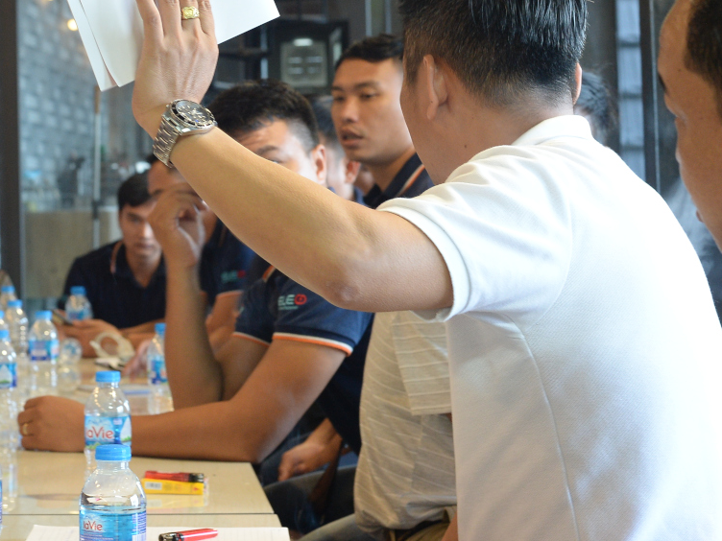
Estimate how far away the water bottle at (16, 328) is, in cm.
457.0
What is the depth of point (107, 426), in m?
2.540
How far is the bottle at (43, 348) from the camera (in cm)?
407.0
